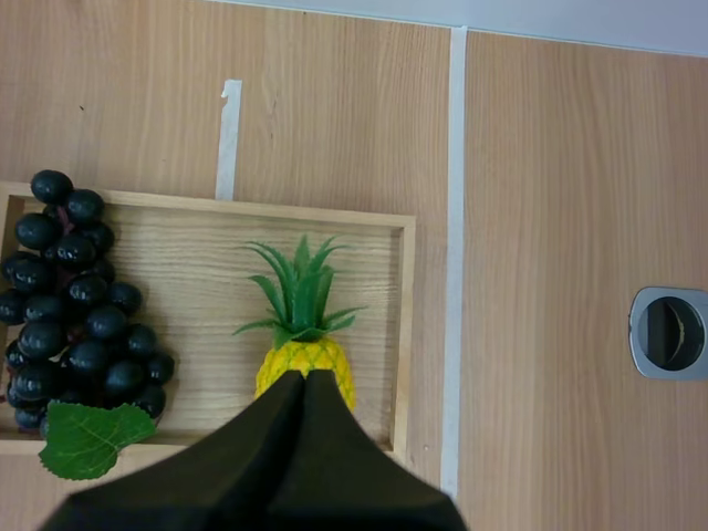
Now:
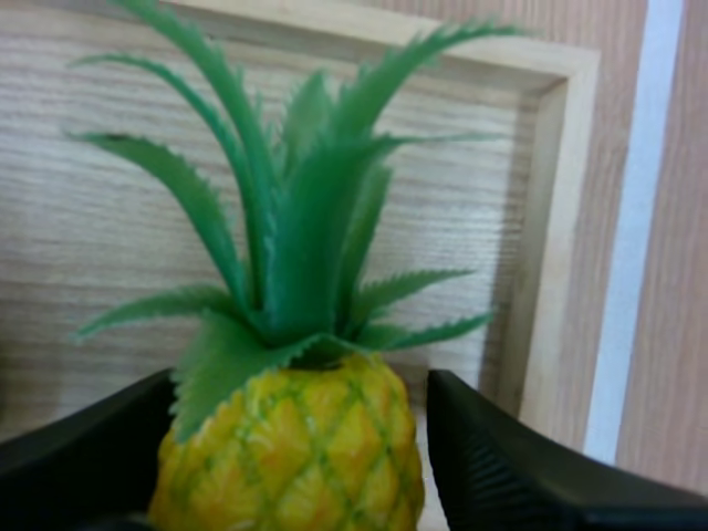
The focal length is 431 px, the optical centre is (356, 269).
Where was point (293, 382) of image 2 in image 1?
[303, 345]
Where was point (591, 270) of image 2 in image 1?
[436, 302]
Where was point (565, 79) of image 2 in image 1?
[403, 227]
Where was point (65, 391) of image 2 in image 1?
[205, 371]
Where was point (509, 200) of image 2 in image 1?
[390, 275]
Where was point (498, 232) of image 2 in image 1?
[387, 290]
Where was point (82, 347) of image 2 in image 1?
[212, 352]
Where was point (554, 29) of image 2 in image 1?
[406, 198]
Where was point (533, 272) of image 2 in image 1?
[400, 305]
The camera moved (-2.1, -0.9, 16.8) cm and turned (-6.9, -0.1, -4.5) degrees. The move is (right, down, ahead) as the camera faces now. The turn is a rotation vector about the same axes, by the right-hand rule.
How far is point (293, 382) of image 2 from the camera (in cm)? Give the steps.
In image 1: (303, 345)
Lens distortion: small
With the camera's turn undone = (303, 345) rotated by (6.9, 0.1, 4.5) degrees = (301, 288)
Parallax in y = 288 − 382 = -94 px
Pixels from centre = 288 − 269 = 19 px
Depth = (focal length × move down − pixels from centre × move ahead) ÷ parallax = (431 × (-0.9) − 19 × 16.8) ÷ (-94) = (-387.9 − 319.2) ÷ (-94) = -707.1 ÷ (-94) = 7.5 cm
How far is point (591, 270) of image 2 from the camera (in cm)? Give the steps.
In image 1: (436, 302)
Lens distortion: small
With the camera's turn undone = (436, 302) rotated by (6.9, 0.1, 4.5) degrees = (436, 256)
Parallax in x = 436 − 591 = -155 px
Pixels from centre = 436 − 356 = 80 px
Depth = (focal length × move right − pixels from centre × move ahead) ÷ parallax = (431 × (-2.1) − 80 × 16.8) ÷ (-155) = (-905.1 − 1344) ÷ (-155) = -2249.1 ÷ (-155) = 14.5 cm
